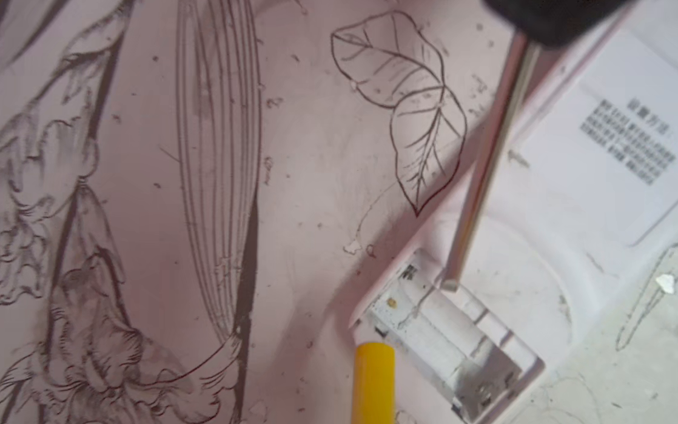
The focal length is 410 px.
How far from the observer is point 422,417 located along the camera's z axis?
0.413 ft

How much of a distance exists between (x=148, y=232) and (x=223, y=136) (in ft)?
0.16

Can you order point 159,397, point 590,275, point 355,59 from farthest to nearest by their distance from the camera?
point 159,397
point 355,59
point 590,275

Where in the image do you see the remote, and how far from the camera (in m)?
[630, 165], 0.111 m

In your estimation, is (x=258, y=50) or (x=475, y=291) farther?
(x=258, y=50)

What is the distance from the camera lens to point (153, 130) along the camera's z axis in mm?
170

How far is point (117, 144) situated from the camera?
175 millimetres

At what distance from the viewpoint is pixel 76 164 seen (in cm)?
18.1

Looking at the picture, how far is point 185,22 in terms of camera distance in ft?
0.54

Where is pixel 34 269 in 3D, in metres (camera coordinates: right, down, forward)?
(-0.133, 0.025, 0.190)

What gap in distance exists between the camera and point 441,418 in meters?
0.12

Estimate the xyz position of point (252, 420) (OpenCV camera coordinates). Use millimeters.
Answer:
(-34, 77, 161)

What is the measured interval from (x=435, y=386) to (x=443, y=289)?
0.03 m

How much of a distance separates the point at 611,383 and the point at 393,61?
0.405 ft

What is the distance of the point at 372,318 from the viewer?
0.13 metres

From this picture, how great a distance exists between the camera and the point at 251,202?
159 mm

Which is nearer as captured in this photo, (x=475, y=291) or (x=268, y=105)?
(x=475, y=291)

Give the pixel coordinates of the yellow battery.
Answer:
[372,417]

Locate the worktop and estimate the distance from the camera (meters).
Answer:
[63,259], 0.185 meters

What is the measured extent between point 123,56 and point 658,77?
0.19 metres
